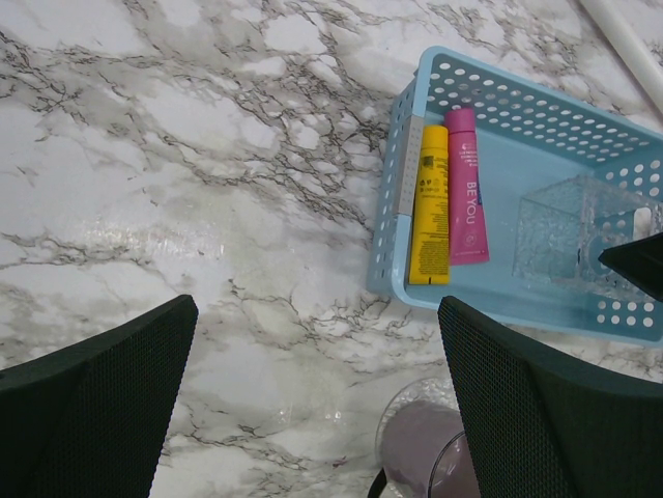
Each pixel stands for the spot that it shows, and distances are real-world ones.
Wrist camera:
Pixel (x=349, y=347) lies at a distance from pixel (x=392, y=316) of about 2.0 inches.
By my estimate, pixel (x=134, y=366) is 4.1 inches from the camera.
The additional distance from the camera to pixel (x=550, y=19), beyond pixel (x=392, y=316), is 3.9 inches.
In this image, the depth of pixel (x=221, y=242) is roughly 13.4 inches.
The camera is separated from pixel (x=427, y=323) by 15.5 inches.
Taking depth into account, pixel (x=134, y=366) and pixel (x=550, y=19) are 22.8 inches apart.
